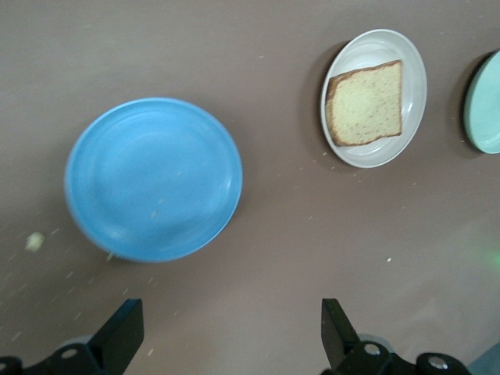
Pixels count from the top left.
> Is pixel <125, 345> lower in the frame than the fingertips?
yes
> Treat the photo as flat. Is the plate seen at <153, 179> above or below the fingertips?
above
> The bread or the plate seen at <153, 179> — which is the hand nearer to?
plate
